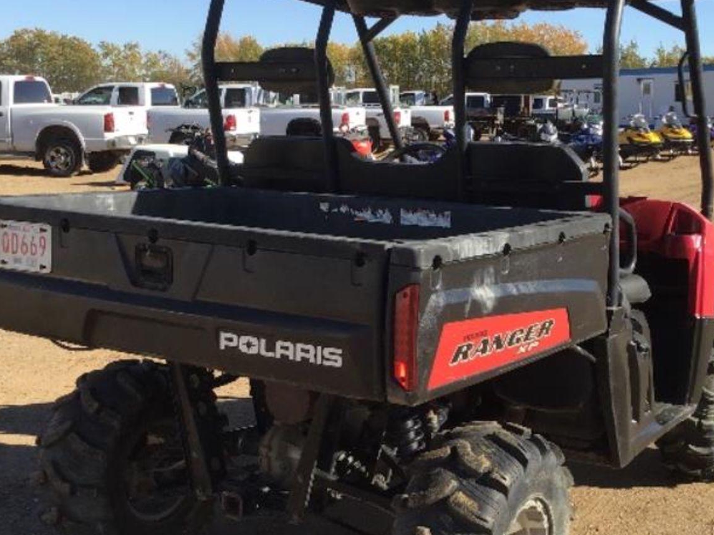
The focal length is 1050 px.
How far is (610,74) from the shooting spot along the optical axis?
12.5ft

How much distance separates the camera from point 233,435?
4.31 metres

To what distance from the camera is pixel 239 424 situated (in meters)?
6.18

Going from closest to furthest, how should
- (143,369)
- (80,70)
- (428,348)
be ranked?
1. (428,348)
2. (143,369)
3. (80,70)

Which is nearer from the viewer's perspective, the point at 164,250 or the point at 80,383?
the point at 164,250

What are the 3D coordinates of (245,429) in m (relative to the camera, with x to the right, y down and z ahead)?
(-0.46, 0.67, 4.35)

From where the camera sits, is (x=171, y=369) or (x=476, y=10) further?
(x=476, y=10)

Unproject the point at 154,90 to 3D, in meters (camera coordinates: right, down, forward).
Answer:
(-4.52, -3.96, 24.11)

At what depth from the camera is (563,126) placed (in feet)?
90.6

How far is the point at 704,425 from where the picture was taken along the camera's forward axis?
201 inches

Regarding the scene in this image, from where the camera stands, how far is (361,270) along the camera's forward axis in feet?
9.59

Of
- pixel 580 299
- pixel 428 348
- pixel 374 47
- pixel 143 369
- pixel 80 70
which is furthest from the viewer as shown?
pixel 80 70

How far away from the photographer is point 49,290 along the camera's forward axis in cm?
361

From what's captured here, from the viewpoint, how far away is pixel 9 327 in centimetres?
374

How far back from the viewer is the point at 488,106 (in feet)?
79.0

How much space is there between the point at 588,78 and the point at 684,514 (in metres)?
2.24

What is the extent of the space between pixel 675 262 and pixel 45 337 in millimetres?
2875

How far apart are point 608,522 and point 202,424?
6.72ft

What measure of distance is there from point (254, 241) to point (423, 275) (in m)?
0.57

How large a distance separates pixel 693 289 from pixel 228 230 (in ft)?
8.29

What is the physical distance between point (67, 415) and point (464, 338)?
184cm

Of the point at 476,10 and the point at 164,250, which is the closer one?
the point at 164,250

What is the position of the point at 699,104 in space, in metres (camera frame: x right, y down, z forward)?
(1.63, -0.78, 4.98)
